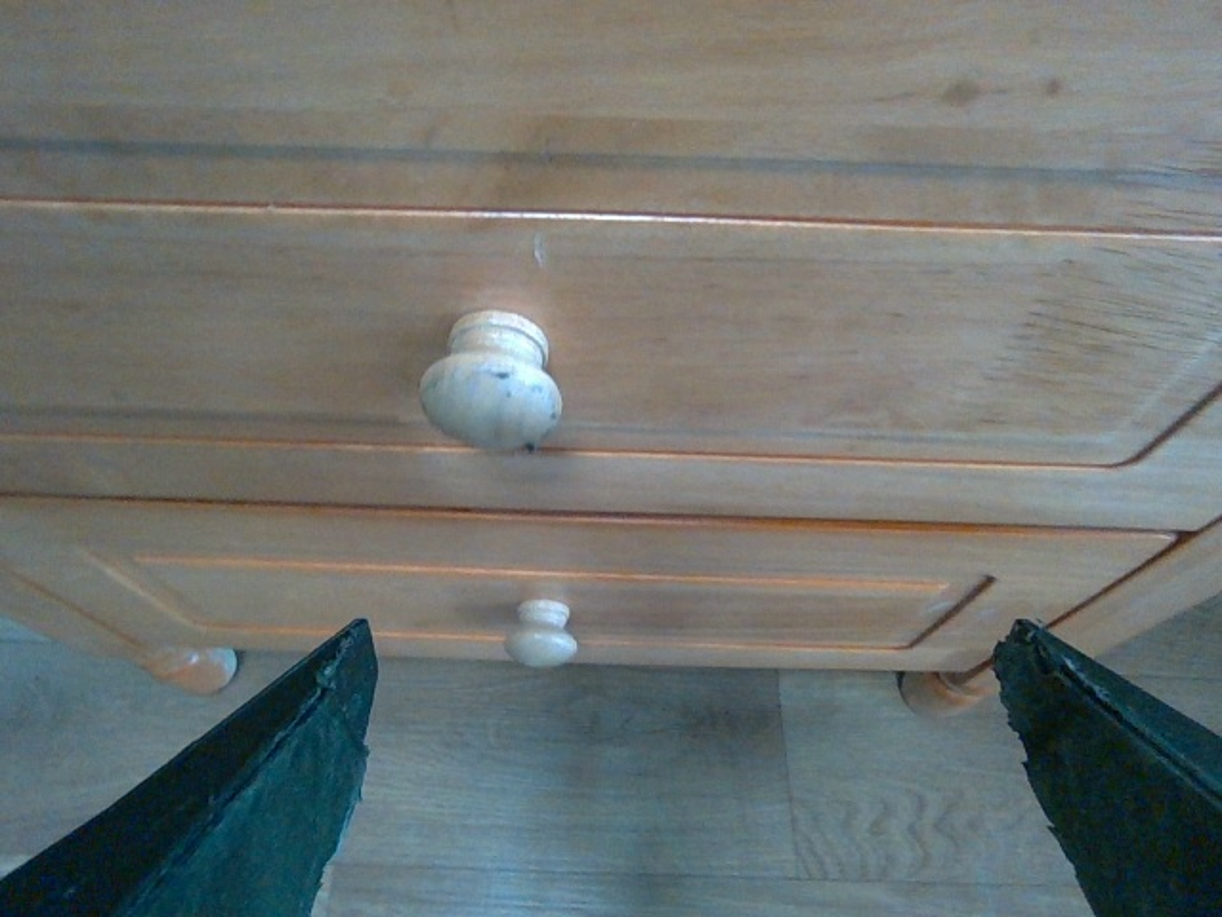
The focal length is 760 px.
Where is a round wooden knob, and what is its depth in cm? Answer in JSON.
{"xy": [489, 396], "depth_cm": 13.0}
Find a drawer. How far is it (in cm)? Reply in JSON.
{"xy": [659, 591], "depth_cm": 25.3}
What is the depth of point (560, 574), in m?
0.246
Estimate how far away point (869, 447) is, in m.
0.172
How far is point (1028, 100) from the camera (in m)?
0.100
